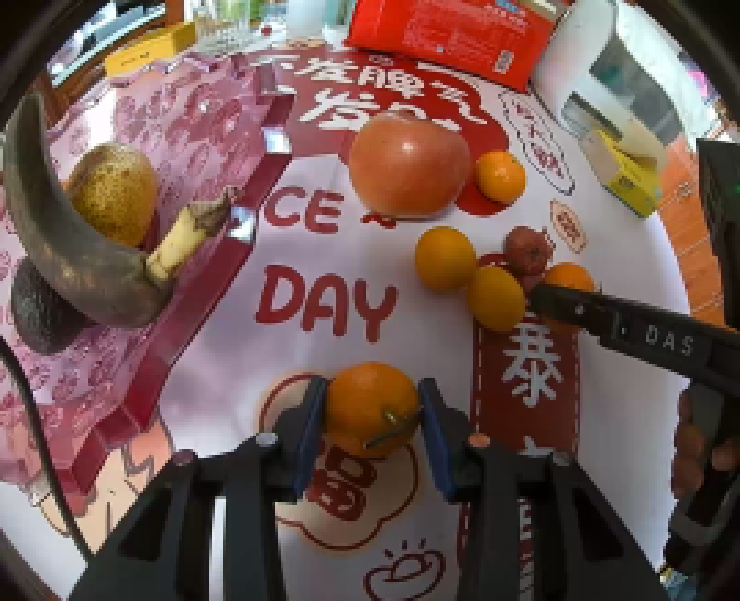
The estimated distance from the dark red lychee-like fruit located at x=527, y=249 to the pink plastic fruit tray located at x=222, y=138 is 0.19 m.
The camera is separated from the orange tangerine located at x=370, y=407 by 0.10 m.
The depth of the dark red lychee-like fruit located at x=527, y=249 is 0.15 m.
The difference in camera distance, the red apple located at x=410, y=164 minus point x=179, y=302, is 0.06 m.
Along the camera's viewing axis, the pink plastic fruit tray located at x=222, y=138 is 0.12 m out.
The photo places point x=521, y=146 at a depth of 0.24 m.
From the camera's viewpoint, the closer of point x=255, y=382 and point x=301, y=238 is point x=255, y=382.
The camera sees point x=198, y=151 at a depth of 0.13 m.
